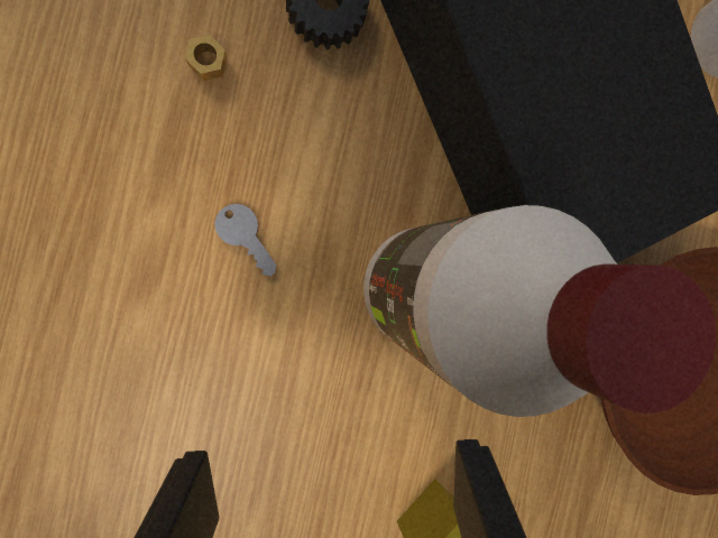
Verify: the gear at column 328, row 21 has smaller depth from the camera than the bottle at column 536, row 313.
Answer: no
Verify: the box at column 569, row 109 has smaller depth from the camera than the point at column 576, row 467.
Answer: yes
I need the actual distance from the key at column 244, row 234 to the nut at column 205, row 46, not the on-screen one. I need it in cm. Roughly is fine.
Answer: 9 centimetres
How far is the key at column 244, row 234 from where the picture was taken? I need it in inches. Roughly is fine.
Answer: 8 inches
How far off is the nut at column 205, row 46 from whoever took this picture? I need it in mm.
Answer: 205 millimetres
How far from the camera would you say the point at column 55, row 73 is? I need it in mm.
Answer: 199 millimetres
